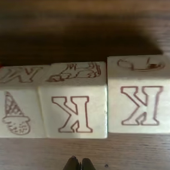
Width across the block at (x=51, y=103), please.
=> 3.0 cm
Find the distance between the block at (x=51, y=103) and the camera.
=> 8.7 cm
